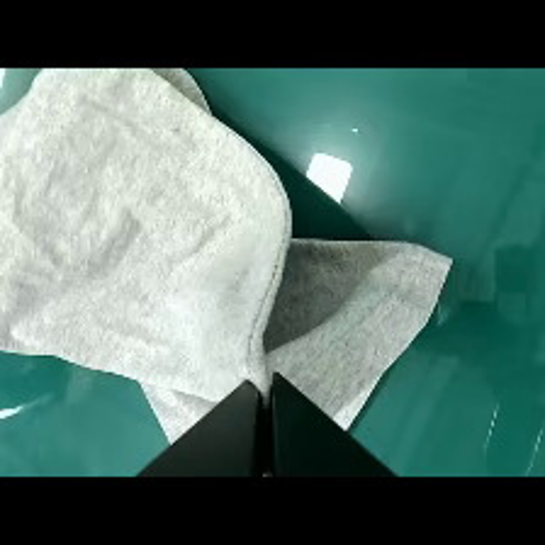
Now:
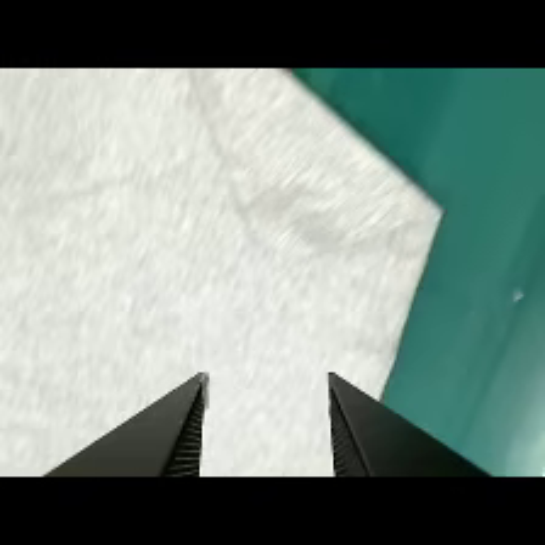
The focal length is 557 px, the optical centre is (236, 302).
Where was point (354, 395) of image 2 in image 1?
on the gripper
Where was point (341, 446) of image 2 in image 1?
on the gripper
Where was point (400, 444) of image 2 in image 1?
on the gripper
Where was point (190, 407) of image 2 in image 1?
on the gripper
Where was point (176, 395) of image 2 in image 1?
on the gripper
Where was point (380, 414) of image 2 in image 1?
on the gripper
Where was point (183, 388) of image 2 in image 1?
on the gripper
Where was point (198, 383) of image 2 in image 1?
on the gripper
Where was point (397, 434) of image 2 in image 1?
on the gripper
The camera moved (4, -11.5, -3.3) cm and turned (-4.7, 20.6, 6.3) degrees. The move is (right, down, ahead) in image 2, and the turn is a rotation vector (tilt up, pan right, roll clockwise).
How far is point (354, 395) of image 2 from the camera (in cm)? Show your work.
In image 1: it moves with the camera, so can't triangulate
Depth ~ 14.6 cm
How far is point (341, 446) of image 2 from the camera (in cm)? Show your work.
In image 1: it moves with the camera, so can't triangulate
Depth ~ 14.5 cm
